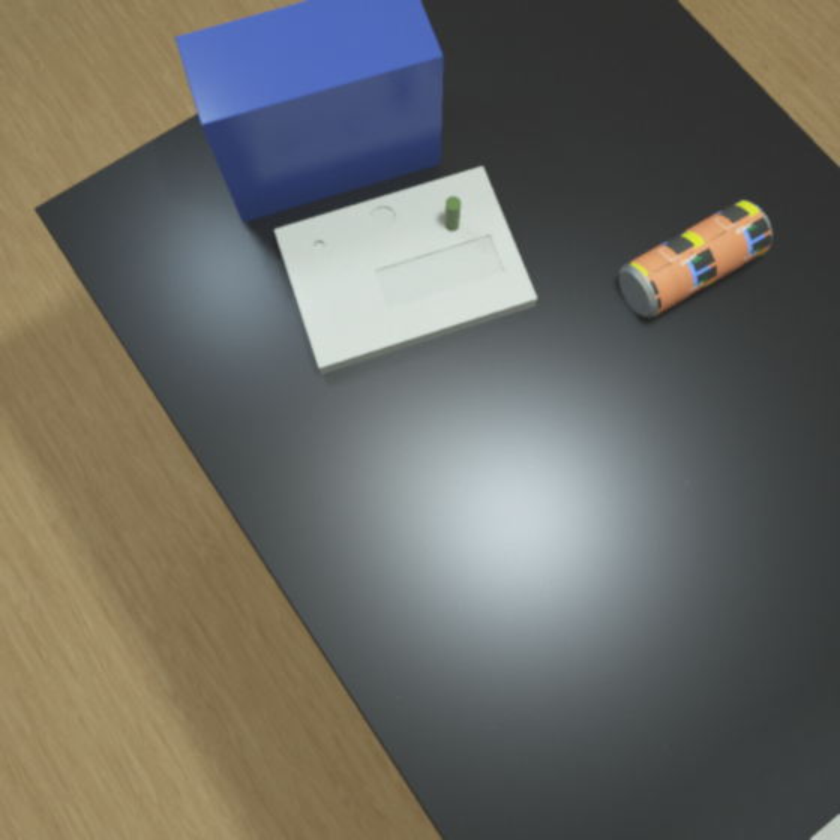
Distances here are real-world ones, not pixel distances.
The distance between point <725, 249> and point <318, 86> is 37.6 centimeters.
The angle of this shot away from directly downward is 16 deg.
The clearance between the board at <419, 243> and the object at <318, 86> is 2.6 centimeters.
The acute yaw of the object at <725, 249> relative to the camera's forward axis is 61 deg.
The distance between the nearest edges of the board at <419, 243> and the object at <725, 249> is 7.7 centimeters.
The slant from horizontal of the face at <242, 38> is 0 deg.
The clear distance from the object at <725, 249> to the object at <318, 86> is 20.6 centimeters.
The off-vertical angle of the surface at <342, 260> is 90 deg.
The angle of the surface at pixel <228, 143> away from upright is 0 deg.
